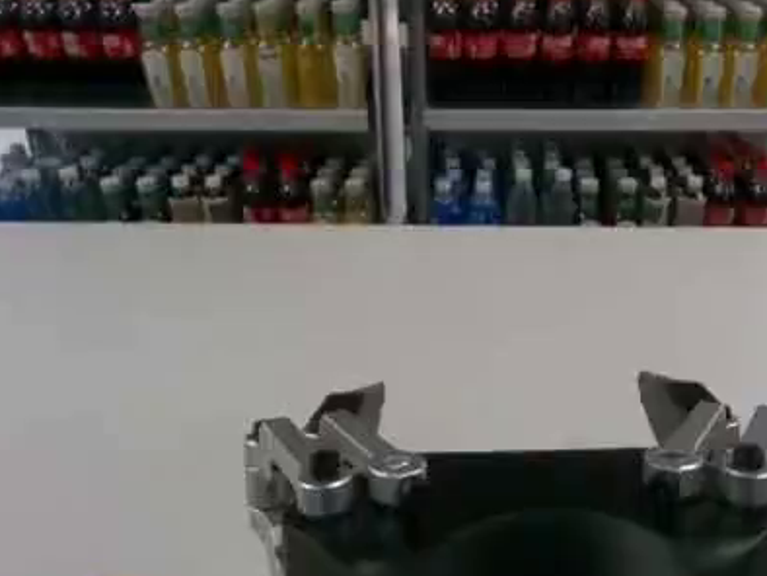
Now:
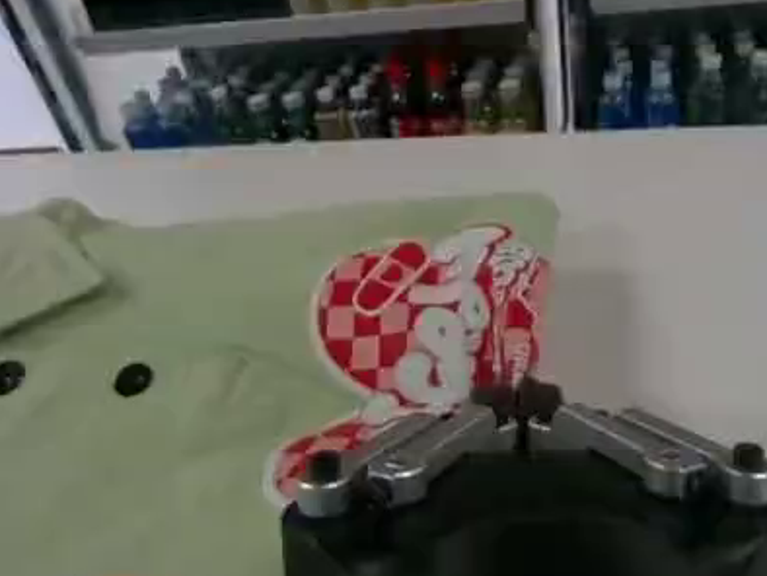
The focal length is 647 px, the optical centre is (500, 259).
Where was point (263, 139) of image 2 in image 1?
[114, 218]
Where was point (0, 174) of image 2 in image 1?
out of view
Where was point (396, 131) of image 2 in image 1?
[248, 217]
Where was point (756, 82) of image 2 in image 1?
[559, 192]
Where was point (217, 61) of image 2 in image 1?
[67, 142]
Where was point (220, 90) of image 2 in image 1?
[70, 170]
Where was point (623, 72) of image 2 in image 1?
[453, 178]
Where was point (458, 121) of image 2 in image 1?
[307, 212]
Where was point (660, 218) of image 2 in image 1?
[428, 283]
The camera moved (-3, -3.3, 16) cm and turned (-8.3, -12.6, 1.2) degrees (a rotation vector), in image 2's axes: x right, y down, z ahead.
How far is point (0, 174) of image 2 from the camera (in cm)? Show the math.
In image 1: out of view, so can't triangulate
Depth by eye ~ 50.2 cm
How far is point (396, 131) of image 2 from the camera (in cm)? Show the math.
In image 1: (248, 217)
Lens distortion: small
Corrected for the turn = (248, 217) rotated by (8.3, 12.6, -1.2) degrees = (397, 130)
Parallax in x = 397 - 396 = 1 px, too small to triangulate
Depth by eye ~ 123.1 cm
